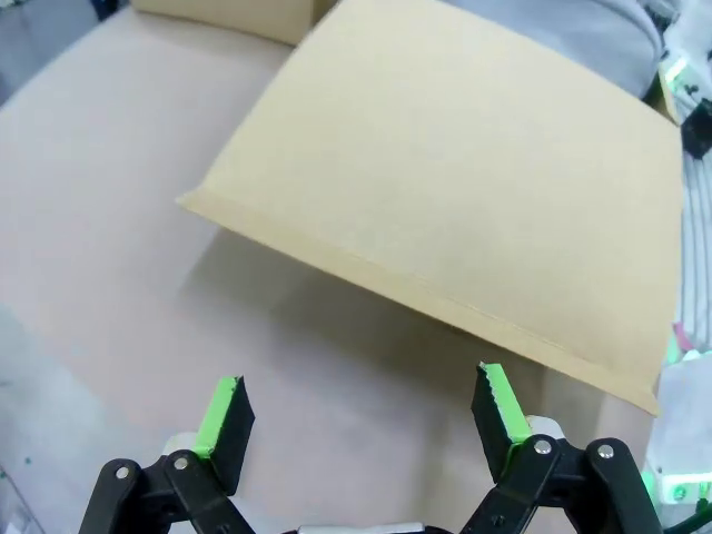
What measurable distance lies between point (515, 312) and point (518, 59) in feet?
0.49

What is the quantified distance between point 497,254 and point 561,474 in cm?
9.2

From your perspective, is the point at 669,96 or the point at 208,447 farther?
the point at 669,96

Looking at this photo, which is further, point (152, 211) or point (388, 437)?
point (152, 211)

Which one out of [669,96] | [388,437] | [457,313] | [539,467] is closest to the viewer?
[539,467]

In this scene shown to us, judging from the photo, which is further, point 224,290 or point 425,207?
point 224,290

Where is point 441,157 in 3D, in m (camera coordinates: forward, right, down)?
(0.168, 0.037, -0.050)

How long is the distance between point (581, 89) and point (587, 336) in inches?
5.65

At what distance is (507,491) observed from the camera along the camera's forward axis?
0.251 feet

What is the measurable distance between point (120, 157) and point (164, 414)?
0.17m

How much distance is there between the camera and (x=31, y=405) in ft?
0.53

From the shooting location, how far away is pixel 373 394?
0.19m

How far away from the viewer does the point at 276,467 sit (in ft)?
0.55

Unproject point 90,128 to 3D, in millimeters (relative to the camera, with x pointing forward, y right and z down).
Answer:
(243, -199, -108)

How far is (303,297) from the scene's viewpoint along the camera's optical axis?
0.670 feet

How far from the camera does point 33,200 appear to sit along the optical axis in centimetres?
21.3

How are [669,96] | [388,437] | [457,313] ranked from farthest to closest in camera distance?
[669,96], [388,437], [457,313]

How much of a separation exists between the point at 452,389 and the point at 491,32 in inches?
8.06

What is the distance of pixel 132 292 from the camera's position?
7.66 inches

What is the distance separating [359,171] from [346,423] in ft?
0.37

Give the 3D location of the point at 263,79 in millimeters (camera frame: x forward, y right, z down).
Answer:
(277, -71, -147)

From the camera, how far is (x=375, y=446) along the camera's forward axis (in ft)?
0.57

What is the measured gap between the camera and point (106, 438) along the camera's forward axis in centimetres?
16.1
